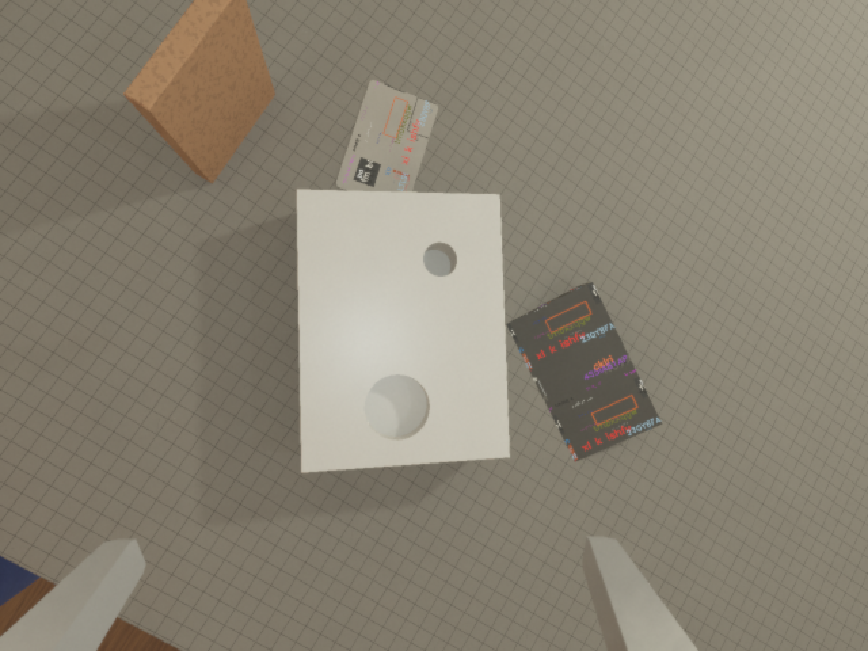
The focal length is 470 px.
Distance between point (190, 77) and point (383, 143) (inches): 5
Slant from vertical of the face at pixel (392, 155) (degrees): 90
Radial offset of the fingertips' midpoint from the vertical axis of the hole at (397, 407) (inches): 1
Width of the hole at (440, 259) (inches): 1
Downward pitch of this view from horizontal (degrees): 80
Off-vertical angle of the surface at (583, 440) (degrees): 72
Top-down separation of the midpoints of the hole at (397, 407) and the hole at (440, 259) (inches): 4
